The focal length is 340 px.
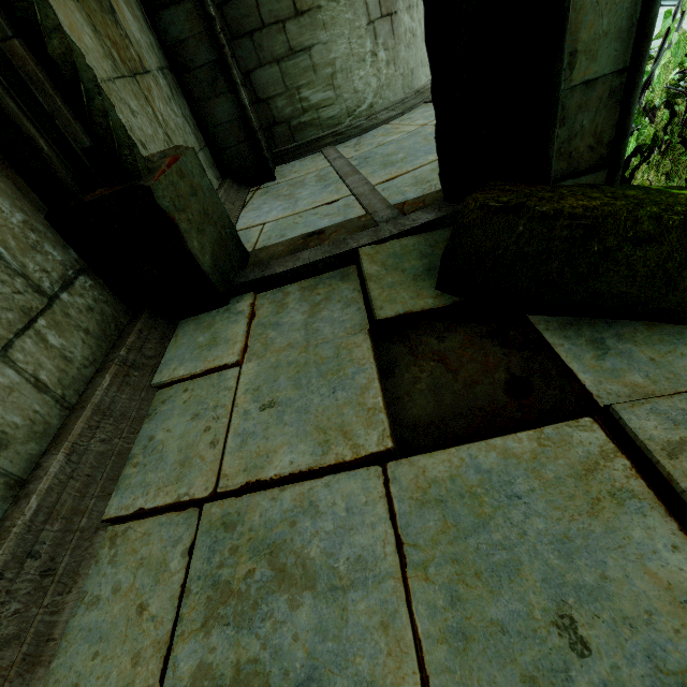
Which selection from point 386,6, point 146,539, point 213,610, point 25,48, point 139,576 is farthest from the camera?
point 386,6

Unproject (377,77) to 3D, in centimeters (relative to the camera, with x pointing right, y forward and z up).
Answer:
(56, 568, 439)

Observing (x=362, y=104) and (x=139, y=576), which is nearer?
(x=139, y=576)

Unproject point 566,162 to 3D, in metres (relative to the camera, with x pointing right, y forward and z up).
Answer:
(1.38, 2.13, 1.12)

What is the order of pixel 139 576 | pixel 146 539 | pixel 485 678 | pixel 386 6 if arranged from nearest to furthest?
pixel 485 678 < pixel 139 576 < pixel 146 539 < pixel 386 6

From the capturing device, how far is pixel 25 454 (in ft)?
5.30

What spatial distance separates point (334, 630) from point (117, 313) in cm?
235

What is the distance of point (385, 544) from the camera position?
1.14 m

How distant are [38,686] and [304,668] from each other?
3.12 feet

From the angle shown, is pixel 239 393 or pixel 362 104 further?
pixel 362 104

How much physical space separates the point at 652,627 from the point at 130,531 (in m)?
1.80

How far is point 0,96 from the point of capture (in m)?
1.72

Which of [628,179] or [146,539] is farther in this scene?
[628,179]

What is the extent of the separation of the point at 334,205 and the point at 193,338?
2.22 m

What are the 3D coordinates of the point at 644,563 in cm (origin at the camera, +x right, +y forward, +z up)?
(82, 93, -60)

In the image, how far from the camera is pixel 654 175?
271 centimetres

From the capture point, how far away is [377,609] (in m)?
1.03

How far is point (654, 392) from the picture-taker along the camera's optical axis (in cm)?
129

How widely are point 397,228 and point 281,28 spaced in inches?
180

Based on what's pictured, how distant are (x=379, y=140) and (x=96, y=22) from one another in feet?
11.4

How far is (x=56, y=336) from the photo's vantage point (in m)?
1.93

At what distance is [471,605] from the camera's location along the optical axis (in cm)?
97

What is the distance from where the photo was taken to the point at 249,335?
229 centimetres
